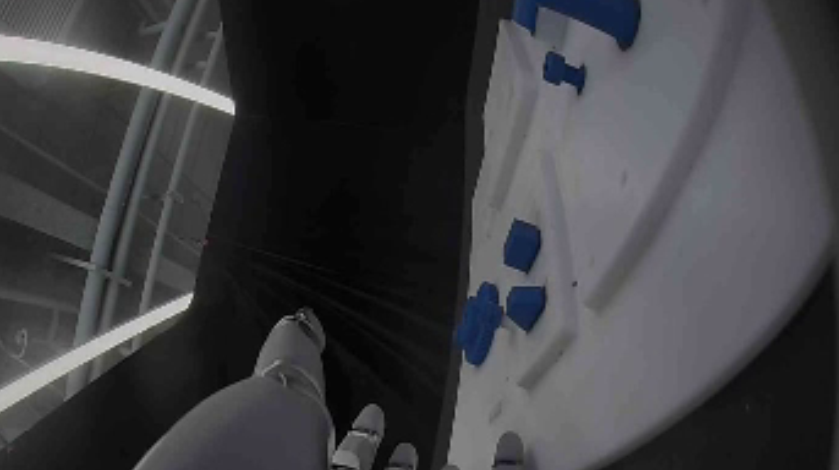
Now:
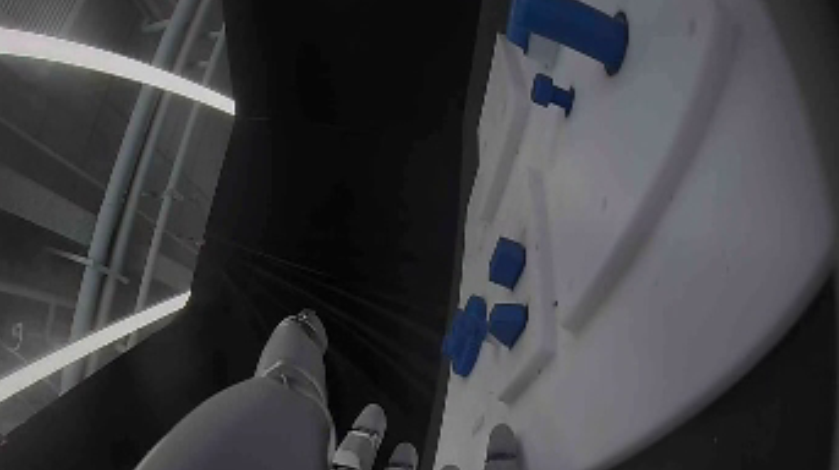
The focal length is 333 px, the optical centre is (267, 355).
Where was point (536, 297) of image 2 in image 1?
[554, 278]
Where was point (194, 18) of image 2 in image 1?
[191, 19]
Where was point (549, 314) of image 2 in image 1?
[568, 295]
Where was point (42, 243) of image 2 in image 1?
[44, 249]
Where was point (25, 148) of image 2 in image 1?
[25, 154]
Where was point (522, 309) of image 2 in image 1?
[539, 291]
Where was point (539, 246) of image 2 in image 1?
[554, 226]
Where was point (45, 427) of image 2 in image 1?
[50, 432]
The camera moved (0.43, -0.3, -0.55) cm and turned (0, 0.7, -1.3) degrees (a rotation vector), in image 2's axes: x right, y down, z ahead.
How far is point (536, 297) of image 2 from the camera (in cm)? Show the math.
In image 1: (554, 278)
Lens distortion: too large to triangulate
Depth by eye ≈ 10.9 cm
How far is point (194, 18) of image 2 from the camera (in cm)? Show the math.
In image 1: (191, 19)
Lens distortion: too large to triangulate
Depth by eye ≈ 265.8 cm
